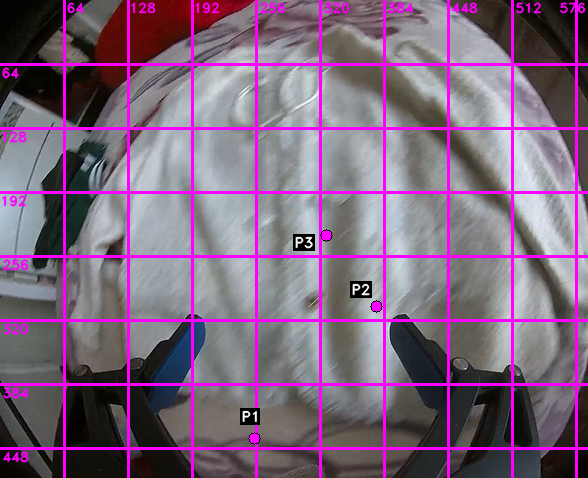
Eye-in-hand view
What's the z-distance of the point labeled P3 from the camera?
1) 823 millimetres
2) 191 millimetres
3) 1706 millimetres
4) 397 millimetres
2
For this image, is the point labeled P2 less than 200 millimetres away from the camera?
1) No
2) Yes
2
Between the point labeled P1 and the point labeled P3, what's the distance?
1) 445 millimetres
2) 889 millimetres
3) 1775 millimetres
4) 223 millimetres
4
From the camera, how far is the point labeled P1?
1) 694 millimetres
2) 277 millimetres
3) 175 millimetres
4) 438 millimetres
3
